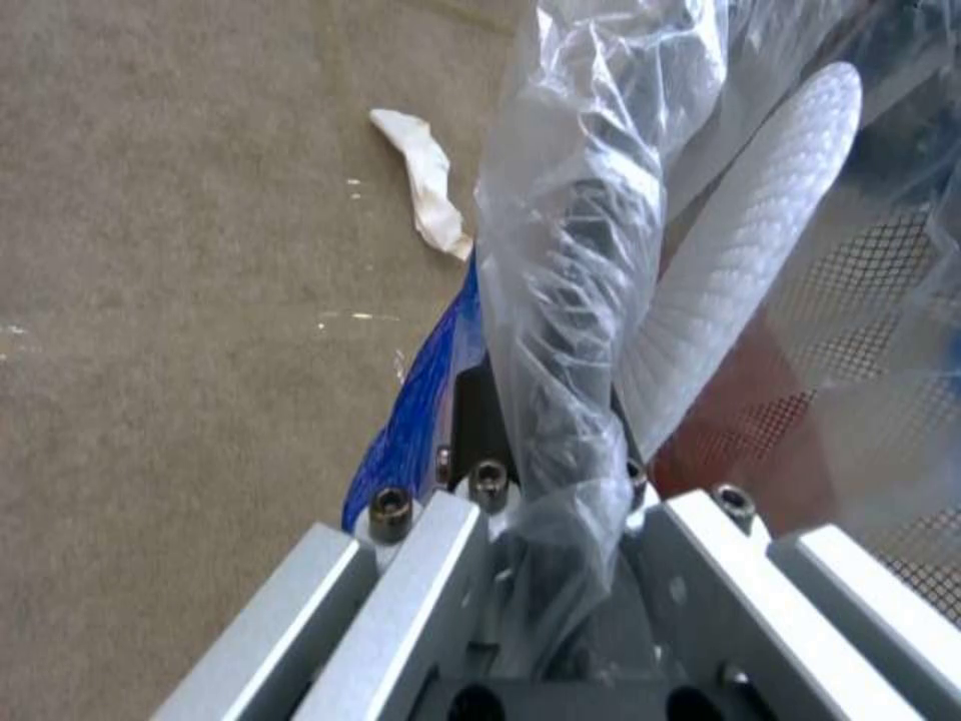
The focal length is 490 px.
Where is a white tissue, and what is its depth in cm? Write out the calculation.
Position in the image: (425, 180)
Endpoints: (397, 111), (459, 261)
Size in pixels = √((459 - 397)² + (261 - 111)²) = 162 px
Actual size ≈ 21.8 cm
Distance = focal length × actual size / size in pixels = 490 × 21.8 / 162 = 65.9 cm
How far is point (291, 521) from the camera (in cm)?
45.1
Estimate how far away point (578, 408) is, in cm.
9.9
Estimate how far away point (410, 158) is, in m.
0.685
